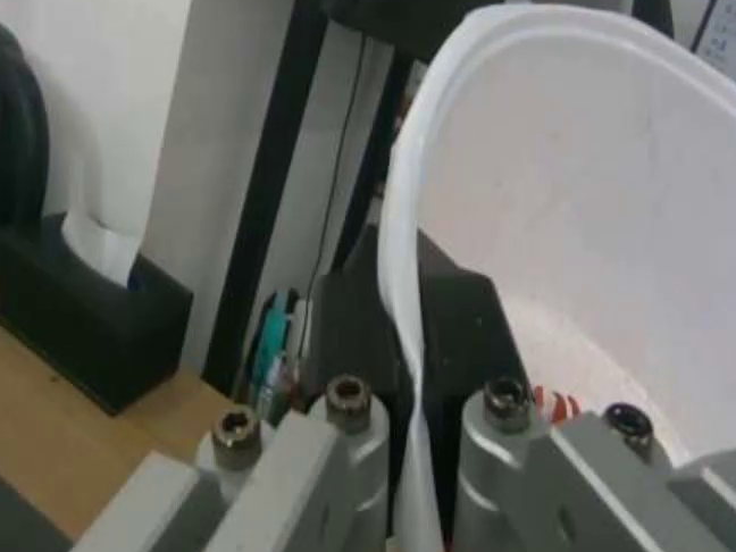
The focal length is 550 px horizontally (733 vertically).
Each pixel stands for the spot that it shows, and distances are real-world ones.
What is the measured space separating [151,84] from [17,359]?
30.2 cm

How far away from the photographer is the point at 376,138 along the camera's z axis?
1.292 metres

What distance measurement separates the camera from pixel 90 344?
619mm

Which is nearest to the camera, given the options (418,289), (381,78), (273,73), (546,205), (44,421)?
(418,289)

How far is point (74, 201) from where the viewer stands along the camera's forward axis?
30.90 inches

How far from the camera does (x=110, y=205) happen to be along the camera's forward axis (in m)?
0.761

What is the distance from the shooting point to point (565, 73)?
0.196 meters

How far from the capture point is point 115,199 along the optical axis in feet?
2.486

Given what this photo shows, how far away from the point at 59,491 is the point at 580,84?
21.35 inches

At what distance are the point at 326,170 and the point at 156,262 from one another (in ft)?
1.348

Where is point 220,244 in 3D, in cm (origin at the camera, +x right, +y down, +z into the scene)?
(-25.2, -4.0, 93.1)

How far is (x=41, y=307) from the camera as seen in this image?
2.074 ft

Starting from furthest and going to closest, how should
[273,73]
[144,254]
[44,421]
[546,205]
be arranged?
[273,73] → [144,254] → [44,421] → [546,205]

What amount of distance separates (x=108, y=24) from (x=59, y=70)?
10.6 centimetres

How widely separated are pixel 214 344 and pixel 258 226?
0.553 feet

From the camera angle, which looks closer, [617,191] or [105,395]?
[617,191]

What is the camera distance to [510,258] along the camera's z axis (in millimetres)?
213

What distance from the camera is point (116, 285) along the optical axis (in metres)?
0.646

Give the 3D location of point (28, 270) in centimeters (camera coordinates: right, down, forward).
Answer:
(-39.7, -0.5, 62.6)

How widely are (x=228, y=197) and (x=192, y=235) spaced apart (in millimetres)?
87

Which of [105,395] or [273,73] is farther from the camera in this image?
[273,73]

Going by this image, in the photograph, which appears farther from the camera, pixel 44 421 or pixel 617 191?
pixel 44 421

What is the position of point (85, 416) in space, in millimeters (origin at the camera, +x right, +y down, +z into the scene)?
(-321, 119, 611)
